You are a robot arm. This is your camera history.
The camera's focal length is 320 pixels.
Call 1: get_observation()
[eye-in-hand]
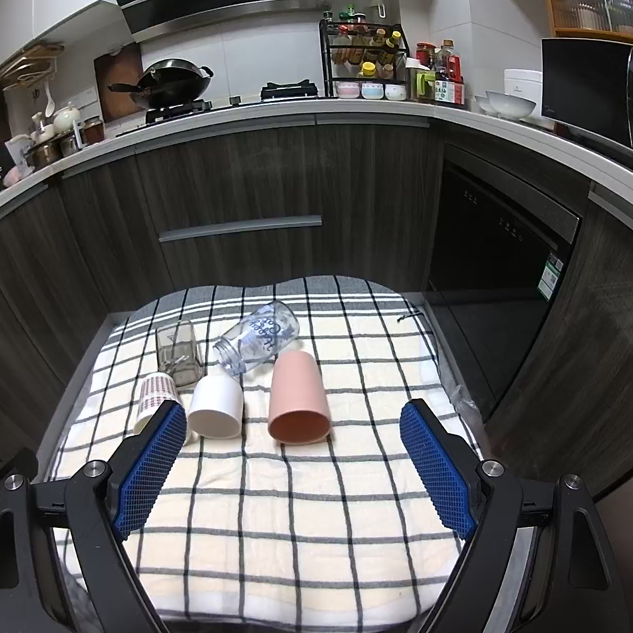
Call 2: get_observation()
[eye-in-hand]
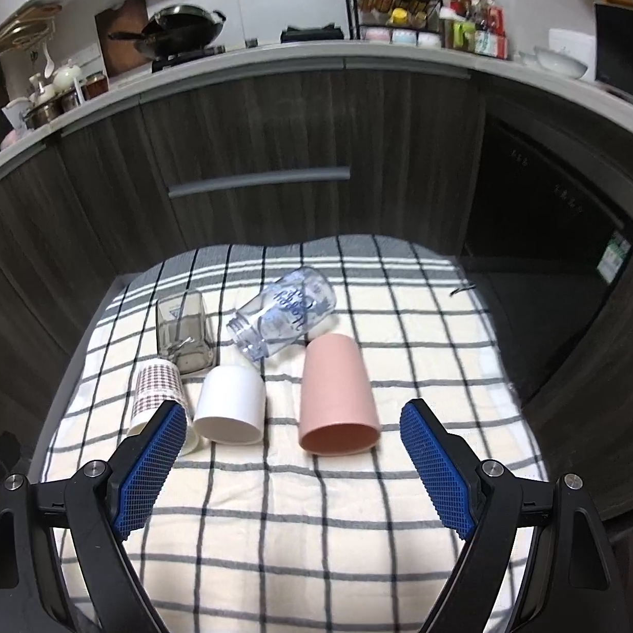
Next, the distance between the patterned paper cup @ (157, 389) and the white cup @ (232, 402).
8.4 cm
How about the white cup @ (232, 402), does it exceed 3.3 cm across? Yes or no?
Yes
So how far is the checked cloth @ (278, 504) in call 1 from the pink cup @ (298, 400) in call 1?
12.4 cm
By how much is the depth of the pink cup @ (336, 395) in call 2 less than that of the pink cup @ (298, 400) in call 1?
8.0 cm
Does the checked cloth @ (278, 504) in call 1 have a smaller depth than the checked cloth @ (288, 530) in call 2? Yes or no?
No
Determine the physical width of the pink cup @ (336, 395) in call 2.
6.5 cm
